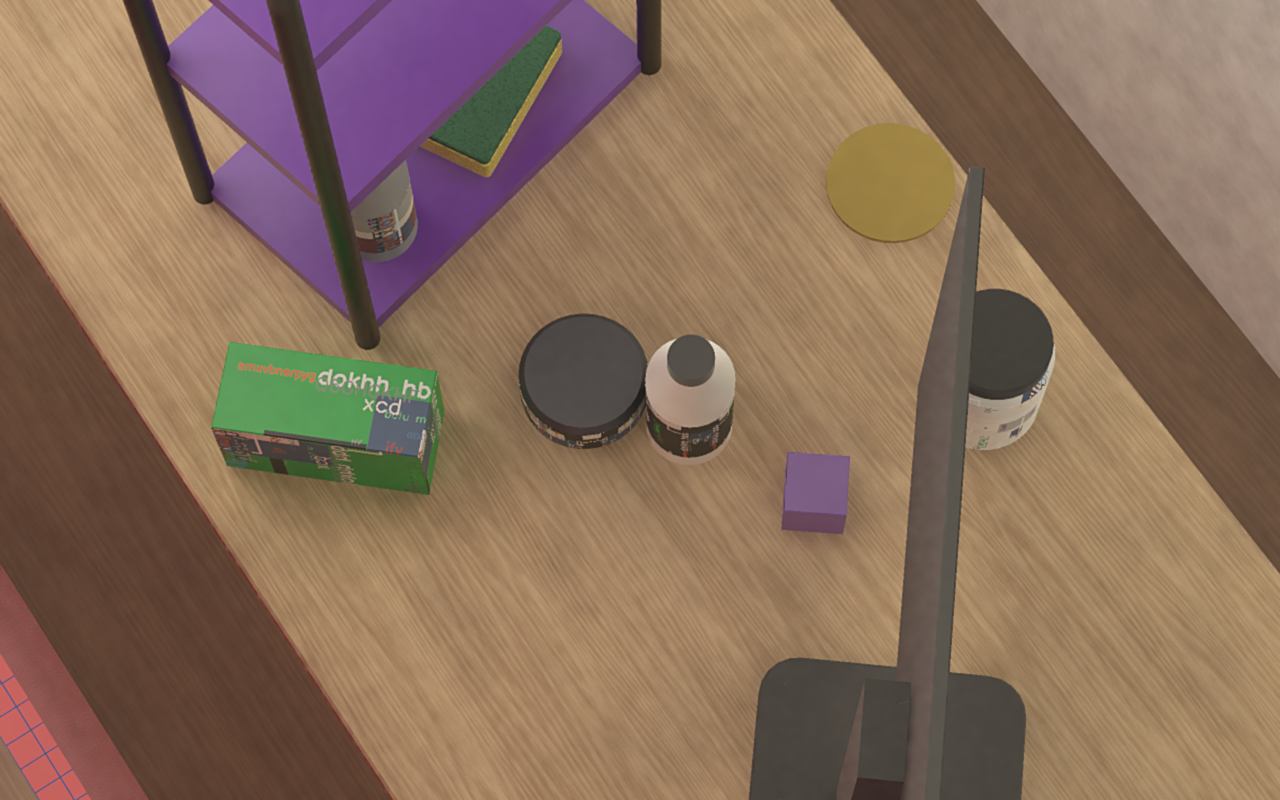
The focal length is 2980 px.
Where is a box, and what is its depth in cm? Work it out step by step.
Position in the image: (329, 418)
Edge pixels: (216, 402), (439, 433)
Size in pixels = √((439 - 216)² + (433 - 402)²) = 225 px
Real size ≈ 14.3 cm
Distance = focal length × real size / size in pixels = 2980 × 14.3 / 225 = 189.4 cm
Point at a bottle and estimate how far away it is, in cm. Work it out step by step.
Position in the image: (689, 400)
Edge pixels: (646, 399), (733, 399)
Size in pixels = 733 - 646 = 87 px
Real size ≈ 5.5 cm
Distance = focal length × real size / size in pixels = 2980 × 5.5 / 87 = 188.4 cm
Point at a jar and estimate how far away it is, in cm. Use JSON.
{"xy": [1007, 368], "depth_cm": 186.3}
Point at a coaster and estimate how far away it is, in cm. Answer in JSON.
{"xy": [890, 183], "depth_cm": 201.8}
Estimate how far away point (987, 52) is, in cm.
274.1
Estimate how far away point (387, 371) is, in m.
1.895
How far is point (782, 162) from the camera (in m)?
2.028
